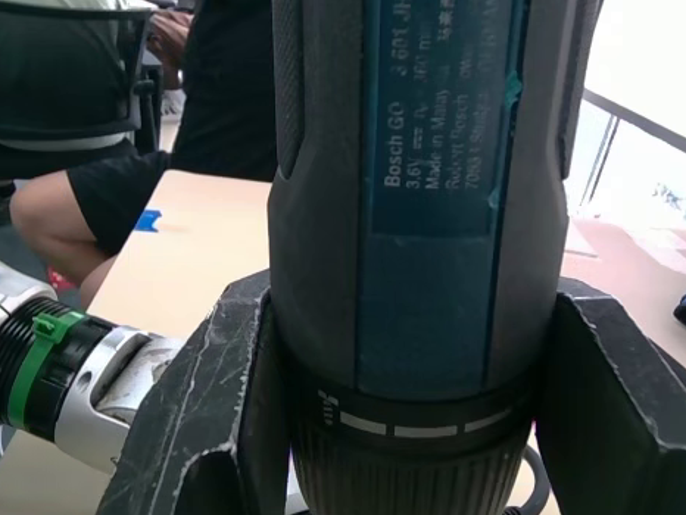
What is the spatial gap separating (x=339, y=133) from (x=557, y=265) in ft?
0.102

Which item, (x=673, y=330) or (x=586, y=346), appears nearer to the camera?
(x=586, y=346)

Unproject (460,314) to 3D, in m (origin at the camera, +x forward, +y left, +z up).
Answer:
(0.066, -0.013, -0.006)

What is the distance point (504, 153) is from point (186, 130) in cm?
93.0

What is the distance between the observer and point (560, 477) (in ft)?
0.252

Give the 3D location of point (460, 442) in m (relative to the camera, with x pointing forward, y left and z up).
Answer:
(0.074, -0.015, -0.023)

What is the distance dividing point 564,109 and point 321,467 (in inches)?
2.22

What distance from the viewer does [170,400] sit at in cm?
6.4

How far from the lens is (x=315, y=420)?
78mm

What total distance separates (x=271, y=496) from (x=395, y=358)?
0.021m

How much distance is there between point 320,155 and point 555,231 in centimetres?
2.8

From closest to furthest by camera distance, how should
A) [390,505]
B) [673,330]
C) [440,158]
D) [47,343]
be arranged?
[440,158]
[390,505]
[47,343]
[673,330]

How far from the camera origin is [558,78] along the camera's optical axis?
5.9 centimetres

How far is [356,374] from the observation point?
0.071m

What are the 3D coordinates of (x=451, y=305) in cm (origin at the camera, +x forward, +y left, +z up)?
(6.5, -1.2, -0.5)

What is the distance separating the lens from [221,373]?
0.215 ft

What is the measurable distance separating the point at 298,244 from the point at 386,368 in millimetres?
18

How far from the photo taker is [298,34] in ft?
0.199

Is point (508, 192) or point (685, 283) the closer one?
point (508, 192)

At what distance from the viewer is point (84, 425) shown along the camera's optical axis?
0.774ft

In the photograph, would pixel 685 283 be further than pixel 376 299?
Yes

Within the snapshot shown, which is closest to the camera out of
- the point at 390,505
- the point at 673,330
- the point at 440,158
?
the point at 440,158

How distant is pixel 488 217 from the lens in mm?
61
